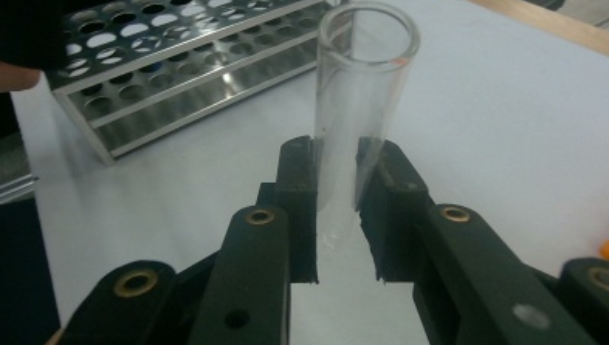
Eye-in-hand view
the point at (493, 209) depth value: 8.7 inches
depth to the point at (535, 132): 10.4 inches
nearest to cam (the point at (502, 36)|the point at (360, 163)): the point at (360, 163)
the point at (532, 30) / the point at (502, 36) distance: 1.5 inches
